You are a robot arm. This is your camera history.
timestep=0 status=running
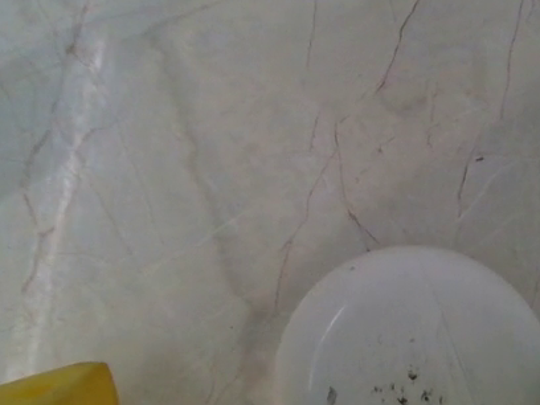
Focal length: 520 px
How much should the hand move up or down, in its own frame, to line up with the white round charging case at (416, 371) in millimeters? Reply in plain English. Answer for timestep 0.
Target offset 10 millimetres up.

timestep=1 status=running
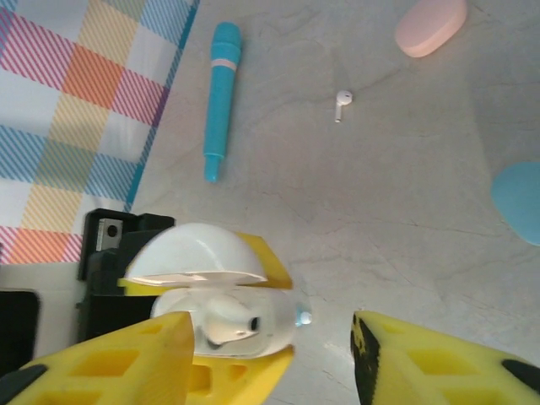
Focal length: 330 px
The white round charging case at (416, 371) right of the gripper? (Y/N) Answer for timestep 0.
Y

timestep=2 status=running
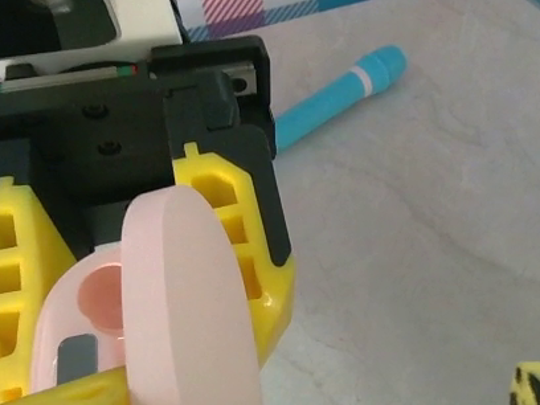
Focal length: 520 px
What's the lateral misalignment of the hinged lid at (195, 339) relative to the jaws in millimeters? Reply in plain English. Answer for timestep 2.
My estimate is 22 millimetres to the left.

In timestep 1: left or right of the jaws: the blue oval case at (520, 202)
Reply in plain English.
I'd say right.

